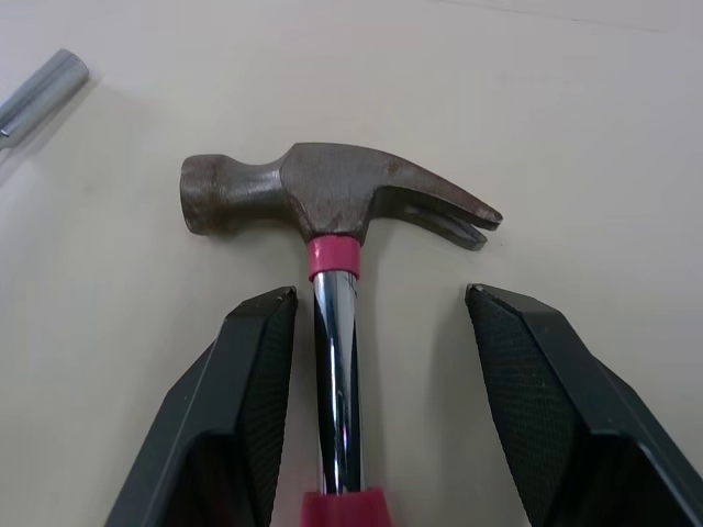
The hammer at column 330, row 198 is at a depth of 10.0 cm.
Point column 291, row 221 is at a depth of 10.5 cm.
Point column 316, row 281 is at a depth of 9.6 cm.
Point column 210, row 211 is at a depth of 10.2 cm.
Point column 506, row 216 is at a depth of 11.1 cm.
